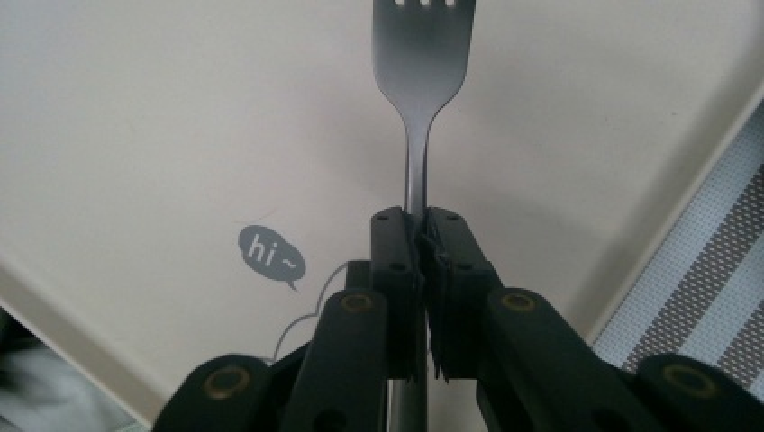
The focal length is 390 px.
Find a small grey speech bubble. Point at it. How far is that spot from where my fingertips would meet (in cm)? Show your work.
Where the fingertips would meet: pixel (412, 238), depth ≈ 11.2 cm
Small grey speech bubble: pixel (271, 254), depth ≈ 16.2 cm
Forward = object depth - fingertip depth = 16.2 - 11.2 = 5.0 cm
Right of the fingertips ≈ -5.4 cm
Down from the fingertips ≈ 1.0 cm
Straight-line distance = √(forward² + right² + down²) = √(5.0² + (-5.4)² + 1.0²) = 7.4 cm
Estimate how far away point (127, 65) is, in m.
0.178
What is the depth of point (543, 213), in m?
0.141
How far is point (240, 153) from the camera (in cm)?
16.6
